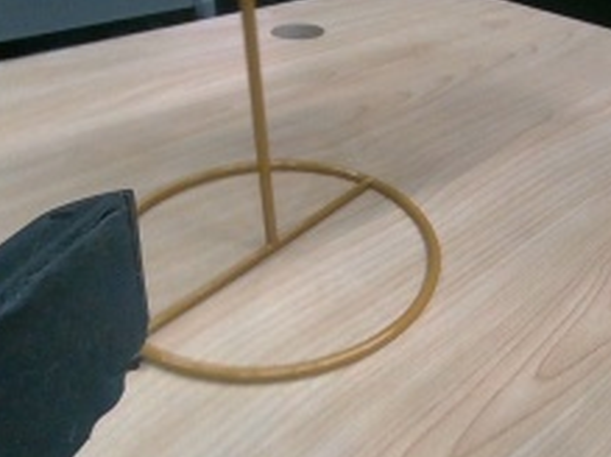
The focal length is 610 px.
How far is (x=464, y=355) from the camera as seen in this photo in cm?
23.6

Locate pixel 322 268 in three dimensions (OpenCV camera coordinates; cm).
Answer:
(0.9, 1.8, 28.2)

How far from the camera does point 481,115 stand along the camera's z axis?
41.2 cm

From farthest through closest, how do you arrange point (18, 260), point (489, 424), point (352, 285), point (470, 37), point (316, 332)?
1. point (470, 37)
2. point (352, 285)
3. point (316, 332)
4. point (489, 424)
5. point (18, 260)

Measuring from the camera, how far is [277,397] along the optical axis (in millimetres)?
225

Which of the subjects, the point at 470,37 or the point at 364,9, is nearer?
the point at 470,37

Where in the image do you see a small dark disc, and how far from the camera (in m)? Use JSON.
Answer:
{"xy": [297, 32], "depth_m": 0.563}

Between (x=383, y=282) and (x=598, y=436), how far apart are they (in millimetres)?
107

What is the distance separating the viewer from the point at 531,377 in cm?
22.5

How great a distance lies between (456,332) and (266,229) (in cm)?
9.9

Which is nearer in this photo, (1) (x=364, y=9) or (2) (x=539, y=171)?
(2) (x=539, y=171)

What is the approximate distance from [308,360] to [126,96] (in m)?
0.290

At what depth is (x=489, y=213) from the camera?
1.033 ft

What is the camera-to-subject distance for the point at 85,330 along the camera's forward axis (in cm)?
7.8

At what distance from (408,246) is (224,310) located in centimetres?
9.3

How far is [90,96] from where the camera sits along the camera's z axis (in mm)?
451

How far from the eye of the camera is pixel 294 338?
0.814 feet

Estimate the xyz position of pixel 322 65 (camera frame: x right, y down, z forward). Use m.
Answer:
(0.015, -0.134, 0.492)
